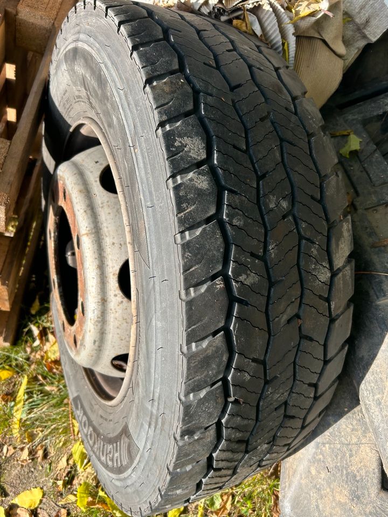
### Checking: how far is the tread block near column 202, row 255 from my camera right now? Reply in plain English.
Estimated at 104.8cm.

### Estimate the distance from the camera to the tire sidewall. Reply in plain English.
About 109.8cm.

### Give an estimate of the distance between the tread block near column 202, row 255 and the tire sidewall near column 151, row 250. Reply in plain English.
Estimated: 8.9cm.

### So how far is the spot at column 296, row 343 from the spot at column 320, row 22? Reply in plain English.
Looks like 60.6cm.

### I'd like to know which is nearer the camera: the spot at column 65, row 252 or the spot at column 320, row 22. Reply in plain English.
The spot at column 320, row 22 is closest.

